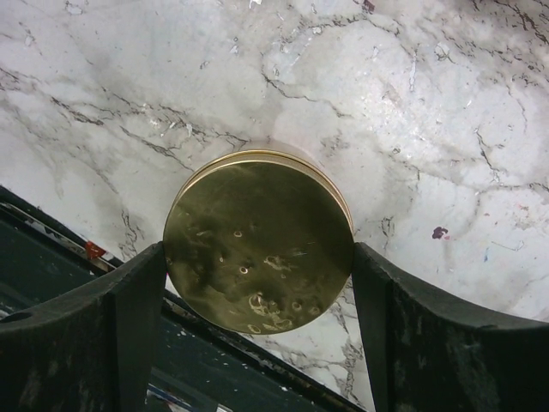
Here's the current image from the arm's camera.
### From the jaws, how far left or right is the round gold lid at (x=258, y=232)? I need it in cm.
Left by 0.2 cm

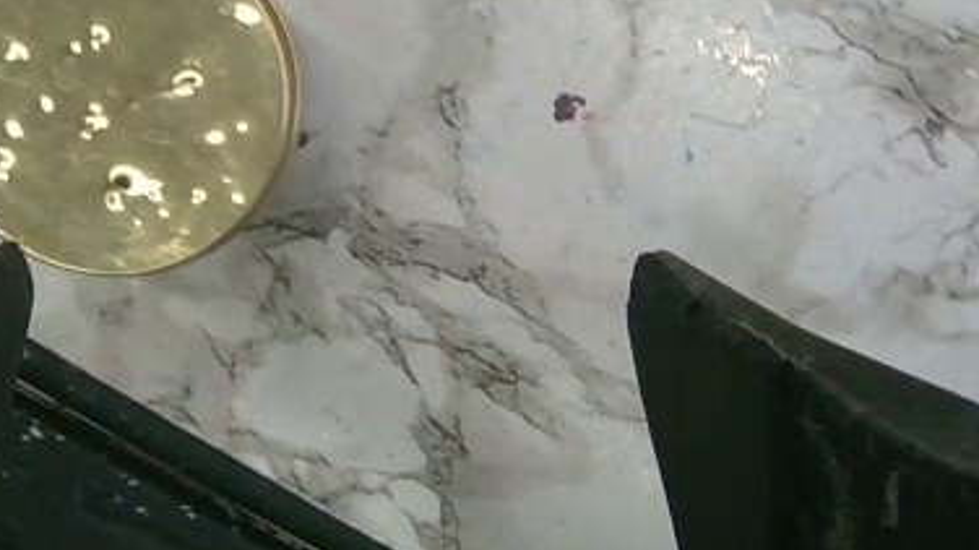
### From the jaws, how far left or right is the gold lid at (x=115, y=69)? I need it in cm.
Left by 5.0 cm

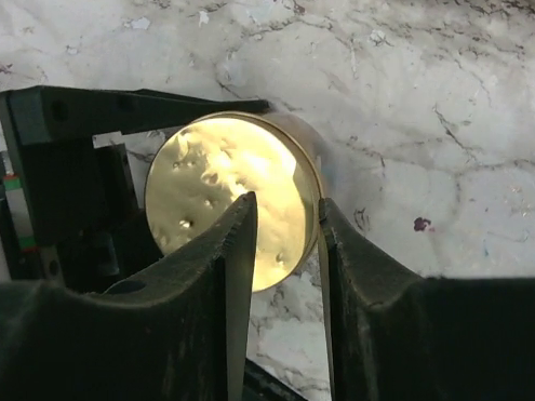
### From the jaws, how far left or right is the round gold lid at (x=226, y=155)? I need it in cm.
Left by 2.7 cm

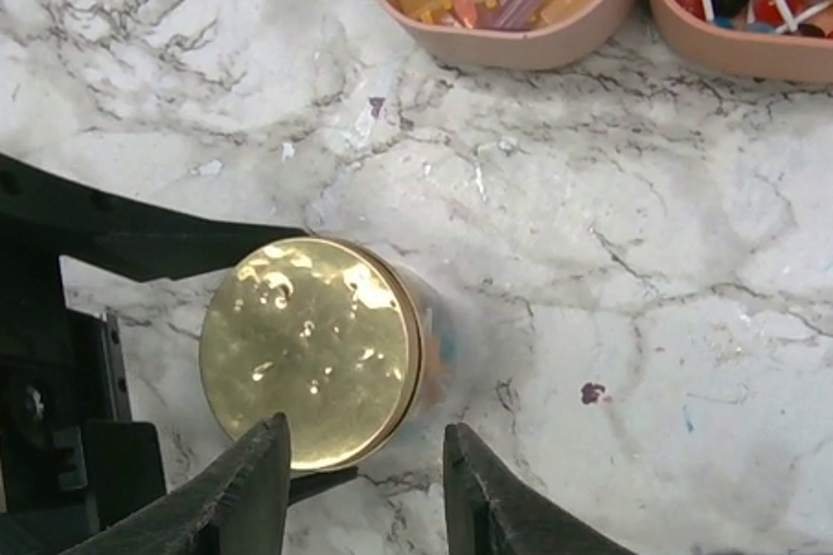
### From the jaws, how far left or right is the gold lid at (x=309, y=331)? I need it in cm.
Left by 2.2 cm

